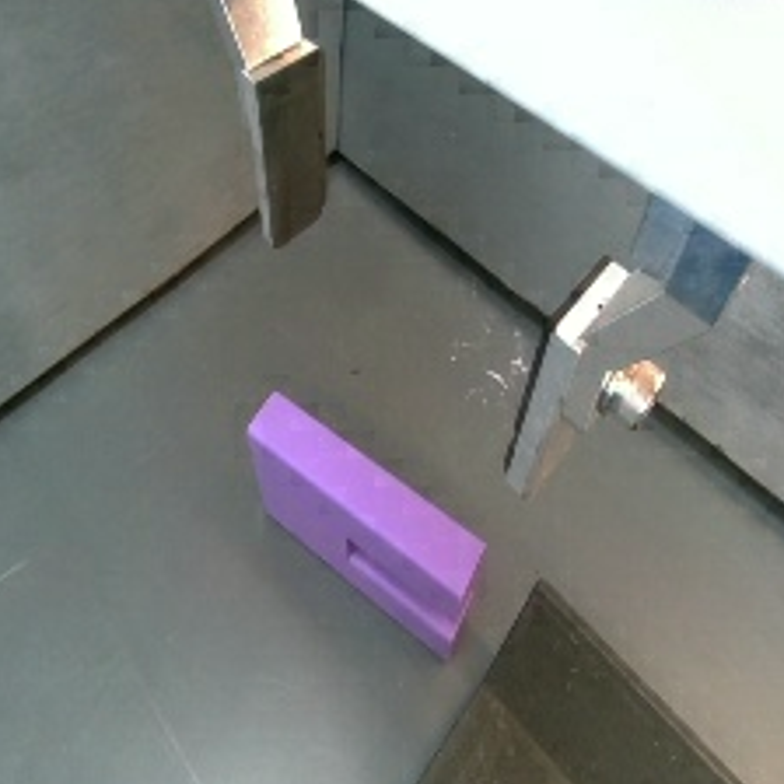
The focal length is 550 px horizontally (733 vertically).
camera depth of the block: 8 in.
